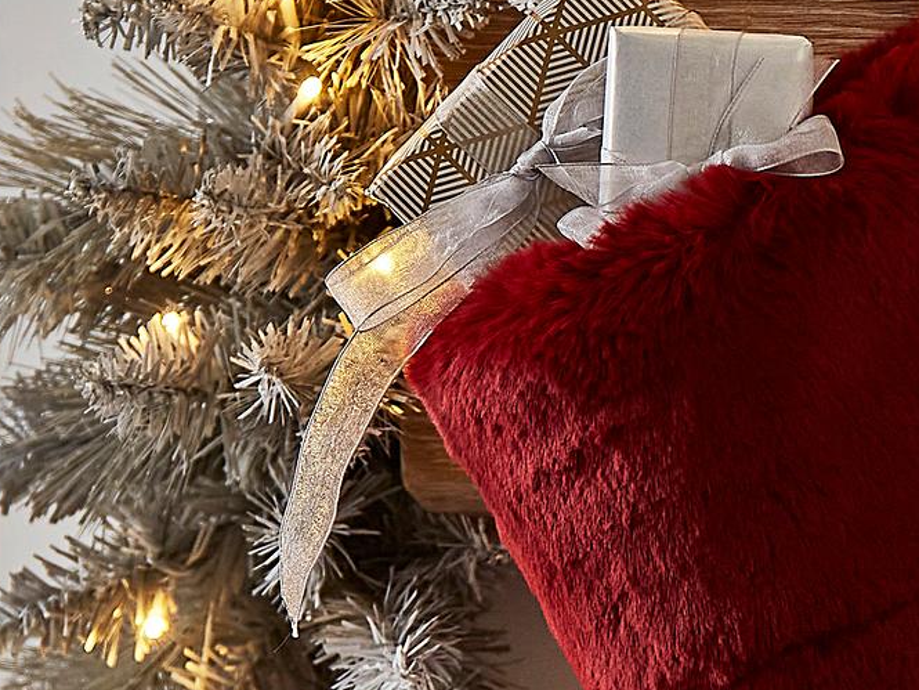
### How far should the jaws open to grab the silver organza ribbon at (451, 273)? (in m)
Roughly 0.021 meters.

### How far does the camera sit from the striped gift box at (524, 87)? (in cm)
It's 93.0 centimeters away.

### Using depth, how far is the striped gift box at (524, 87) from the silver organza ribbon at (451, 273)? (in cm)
Approximately 5.5 centimeters.

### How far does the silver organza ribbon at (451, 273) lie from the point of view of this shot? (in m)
Maybe 0.912 meters.

